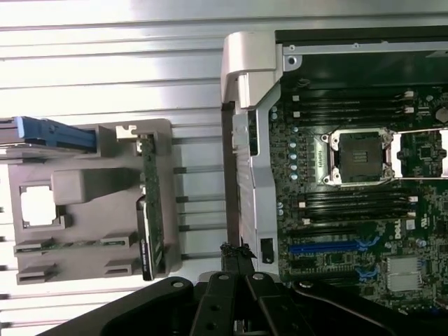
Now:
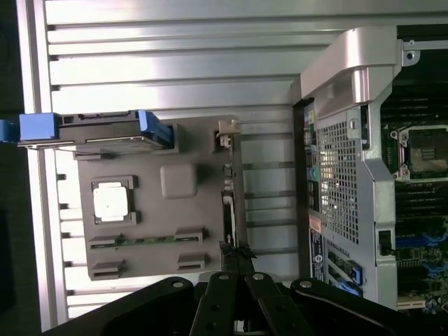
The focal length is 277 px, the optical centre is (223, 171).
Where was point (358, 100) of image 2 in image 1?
[242, 105]
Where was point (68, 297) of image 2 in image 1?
[1, 301]
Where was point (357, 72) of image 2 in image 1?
[241, 77]
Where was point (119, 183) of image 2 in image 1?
[47, 187]
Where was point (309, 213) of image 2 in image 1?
[239, 217]
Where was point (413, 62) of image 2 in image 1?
[295, 67]
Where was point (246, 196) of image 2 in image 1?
[177, 200]
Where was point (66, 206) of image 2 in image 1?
[1, 210]
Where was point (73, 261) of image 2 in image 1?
[8, 265]
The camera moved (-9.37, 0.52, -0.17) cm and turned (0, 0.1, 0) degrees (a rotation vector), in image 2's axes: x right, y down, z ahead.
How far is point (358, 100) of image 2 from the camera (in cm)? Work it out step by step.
Match in image 1: (242, 105)
Lens distortion: small
With the camera's turn undone = (242, 105) rotated by (0, -0.1, 0) degrees = (242, 105)
Shift in x = 242 - 358 = -116 px
Pixels from centre = 242 - 223 = 19 px
Depth = (focal length * move right - pixels from centre * move ahead) / shift = (277 * (-9.37) - 19 * (-0.17)) / (-116) = (-2595.49 - (-3.23)) / (-116) = -2592.26 / (-116) = 22.3 cm
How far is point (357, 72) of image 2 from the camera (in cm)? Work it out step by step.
Match in image 1: (241, 77)
Lens distortion: small
With the camera's turn undone = (241, 77) rotated by (0, -0.1, 0) degrees = (241, 77)
Shift in x = 241 - 357 = -116 px
Pixels from centre = 241 - 223 = 18 px
Depth = (focal length * move right - pixels from centre * move ahead) / shift = (277 * (-9.37) - 18 * (-0.17)) / (-116) = (-2595.49 - (-3.06)) / (-116) = -2592.43 / (-116) = 22.3 cm
